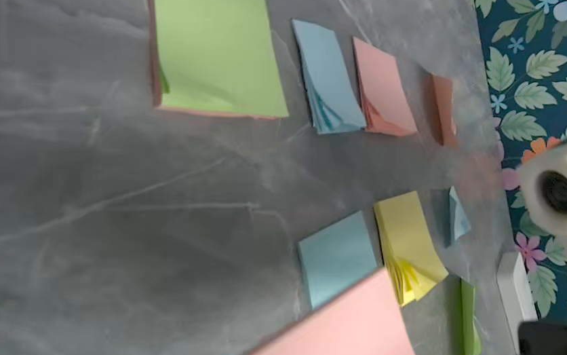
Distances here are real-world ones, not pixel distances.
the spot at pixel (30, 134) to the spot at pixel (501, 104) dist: 75 centimeters
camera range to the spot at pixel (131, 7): 22 centimeters
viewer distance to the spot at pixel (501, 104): 75 centimeters
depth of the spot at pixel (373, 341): 14 centimeters
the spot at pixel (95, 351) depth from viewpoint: 19 centimeters
